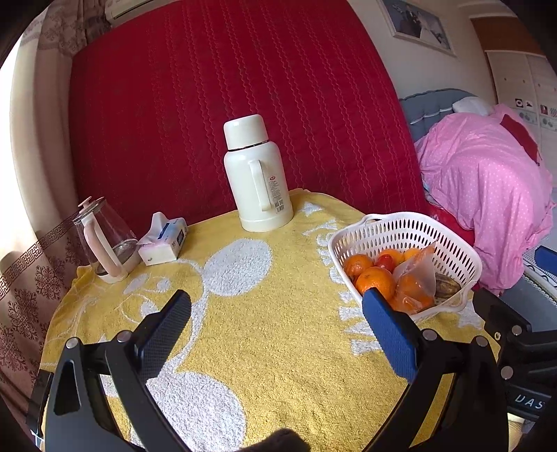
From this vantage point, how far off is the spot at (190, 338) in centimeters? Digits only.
24.9
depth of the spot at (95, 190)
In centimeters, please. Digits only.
73.6
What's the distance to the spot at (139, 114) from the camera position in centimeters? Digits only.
70.8
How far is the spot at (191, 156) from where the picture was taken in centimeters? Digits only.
79.8
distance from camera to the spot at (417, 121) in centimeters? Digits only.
108.0
